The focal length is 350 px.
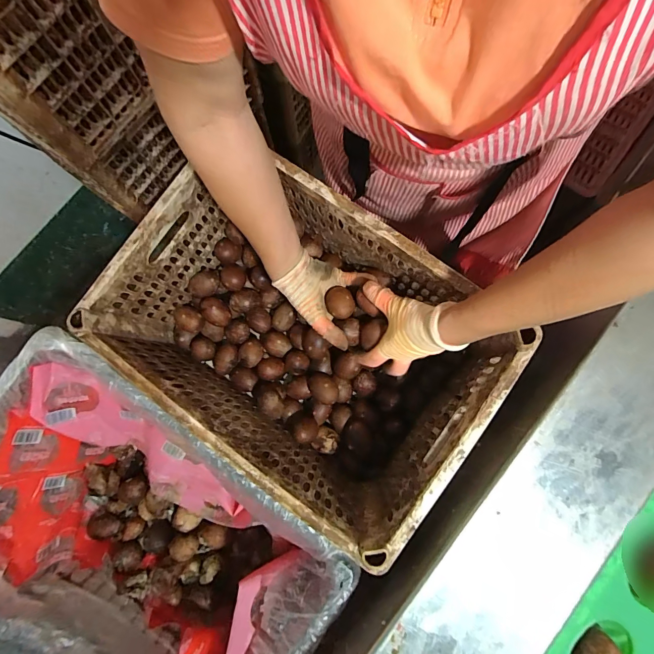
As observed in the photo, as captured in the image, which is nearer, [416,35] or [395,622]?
[416,35]

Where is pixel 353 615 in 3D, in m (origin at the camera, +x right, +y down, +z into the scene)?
(0.028, 0.300, 0.364)

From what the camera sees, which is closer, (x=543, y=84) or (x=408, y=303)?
(x=543, y=84)

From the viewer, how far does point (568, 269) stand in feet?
0.831

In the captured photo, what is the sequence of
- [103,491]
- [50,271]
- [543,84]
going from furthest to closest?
1. [50,271]
2. [103,491]
3. [543,84]

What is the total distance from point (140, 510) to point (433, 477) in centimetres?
44.1

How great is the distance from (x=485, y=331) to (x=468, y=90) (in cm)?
20.3

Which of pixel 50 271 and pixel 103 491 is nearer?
pixel 103 491

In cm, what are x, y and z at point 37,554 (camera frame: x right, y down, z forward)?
(-36.1, 28.4, 43.6)

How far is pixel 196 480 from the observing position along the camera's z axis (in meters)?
0.451

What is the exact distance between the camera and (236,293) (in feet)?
1.742

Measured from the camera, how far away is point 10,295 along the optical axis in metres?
1.014

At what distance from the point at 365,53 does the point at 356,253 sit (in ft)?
1.025

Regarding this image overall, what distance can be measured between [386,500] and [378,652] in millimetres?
141

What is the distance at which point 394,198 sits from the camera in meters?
0.469

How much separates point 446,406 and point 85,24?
0.697 metres

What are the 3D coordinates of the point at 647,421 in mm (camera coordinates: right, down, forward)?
(300, 89, 327)

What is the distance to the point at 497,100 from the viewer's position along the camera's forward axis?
194 millimetres

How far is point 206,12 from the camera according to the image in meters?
0.215

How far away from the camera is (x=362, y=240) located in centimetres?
44.0

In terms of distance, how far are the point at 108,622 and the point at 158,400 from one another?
313 millimetres

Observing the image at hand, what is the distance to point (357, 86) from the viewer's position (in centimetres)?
20.6

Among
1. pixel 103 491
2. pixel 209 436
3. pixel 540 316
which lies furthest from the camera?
pixel 103 491
